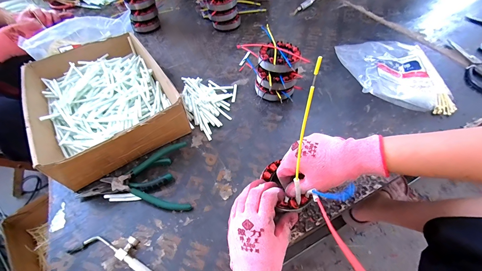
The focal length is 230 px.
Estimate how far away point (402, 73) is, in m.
0.498
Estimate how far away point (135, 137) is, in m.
0.451
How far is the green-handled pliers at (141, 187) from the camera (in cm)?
40.3
